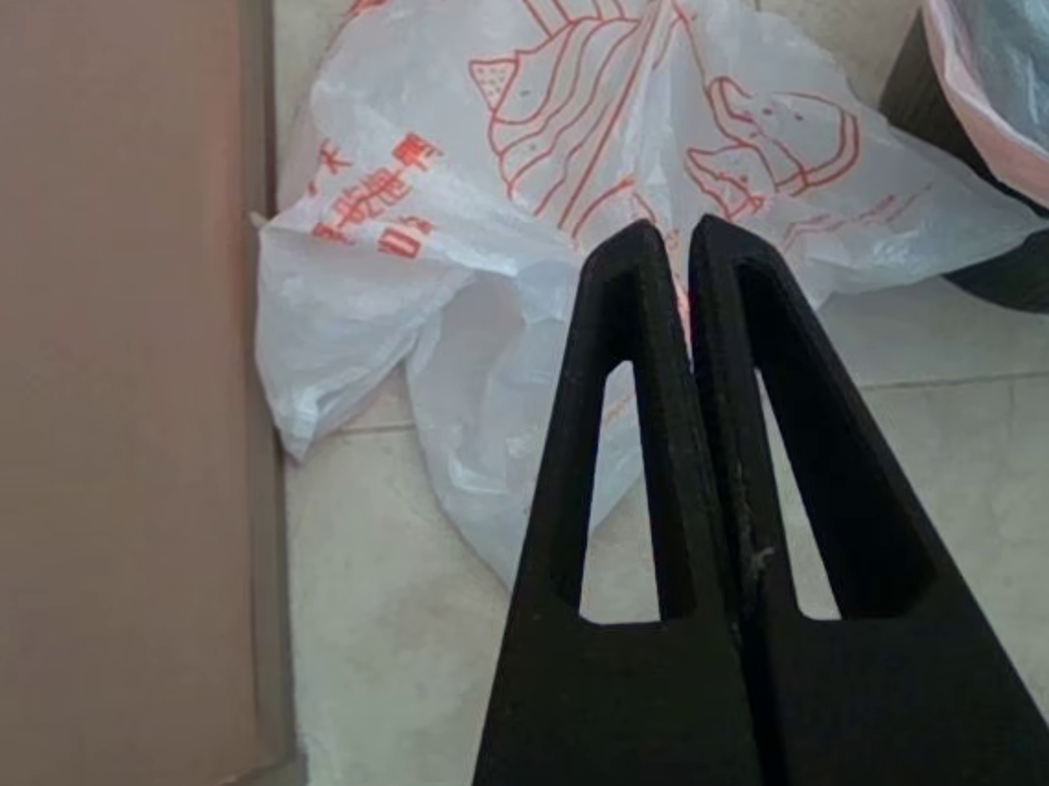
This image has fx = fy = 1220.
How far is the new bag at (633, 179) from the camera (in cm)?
65.8
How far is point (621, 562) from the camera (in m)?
0.67
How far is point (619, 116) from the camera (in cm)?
65.8
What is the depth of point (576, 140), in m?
0.66
